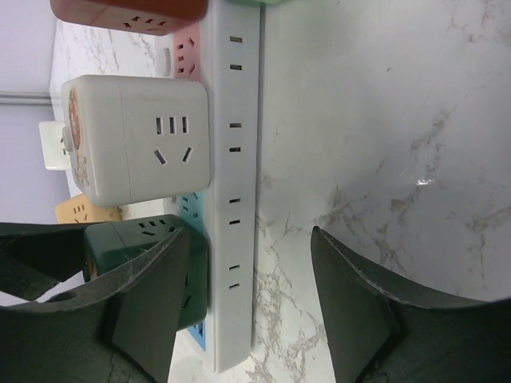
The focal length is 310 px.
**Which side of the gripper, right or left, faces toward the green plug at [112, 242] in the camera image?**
left

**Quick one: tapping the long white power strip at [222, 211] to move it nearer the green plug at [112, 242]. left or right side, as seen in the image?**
right

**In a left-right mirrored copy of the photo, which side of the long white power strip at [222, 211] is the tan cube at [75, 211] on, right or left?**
right

